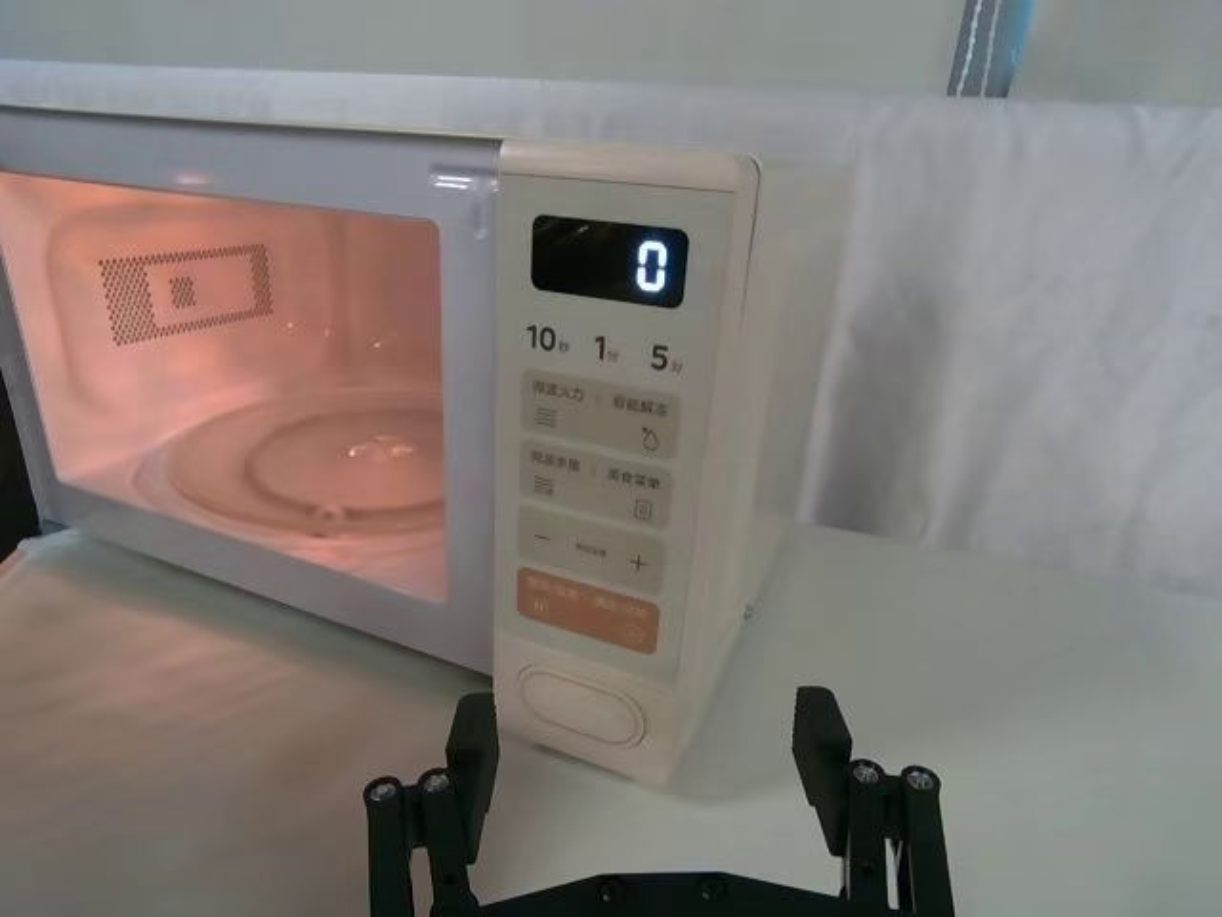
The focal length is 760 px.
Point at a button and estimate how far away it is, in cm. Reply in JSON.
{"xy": [596, 711], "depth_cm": 31.8}
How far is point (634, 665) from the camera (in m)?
0.301
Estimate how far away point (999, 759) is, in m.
0.355
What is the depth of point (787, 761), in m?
0.345
